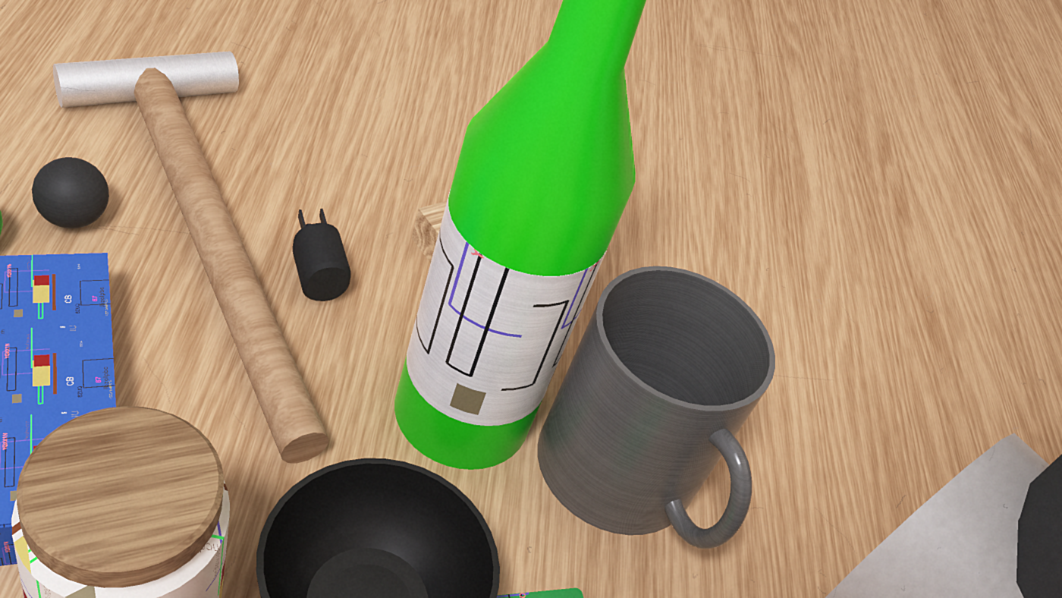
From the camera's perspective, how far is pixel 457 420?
529 mm

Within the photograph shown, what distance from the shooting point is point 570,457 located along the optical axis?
0.539 metres

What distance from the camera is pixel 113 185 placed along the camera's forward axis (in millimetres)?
632

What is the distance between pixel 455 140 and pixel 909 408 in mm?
354

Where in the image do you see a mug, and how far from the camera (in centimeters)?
(644,433), 49.7 centimeters

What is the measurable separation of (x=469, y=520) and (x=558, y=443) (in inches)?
2.92

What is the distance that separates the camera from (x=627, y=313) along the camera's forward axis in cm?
55.7

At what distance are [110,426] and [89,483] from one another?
2.5 cm

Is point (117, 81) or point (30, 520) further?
point (117, 81)

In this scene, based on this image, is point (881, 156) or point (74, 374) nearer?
point (74, 374)

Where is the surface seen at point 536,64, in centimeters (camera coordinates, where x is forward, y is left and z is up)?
(41.7, -0.2, 9.2)

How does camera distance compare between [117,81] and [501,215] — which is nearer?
[501,215]

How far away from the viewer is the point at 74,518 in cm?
35.9

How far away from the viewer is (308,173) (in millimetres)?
683

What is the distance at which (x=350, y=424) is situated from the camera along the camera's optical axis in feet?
1.836

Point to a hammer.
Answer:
(208, 222)

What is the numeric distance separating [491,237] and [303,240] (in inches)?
7.62

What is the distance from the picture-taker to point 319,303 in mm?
611

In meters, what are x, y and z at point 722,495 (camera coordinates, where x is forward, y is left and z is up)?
(0.591, -0.107, -0.110)
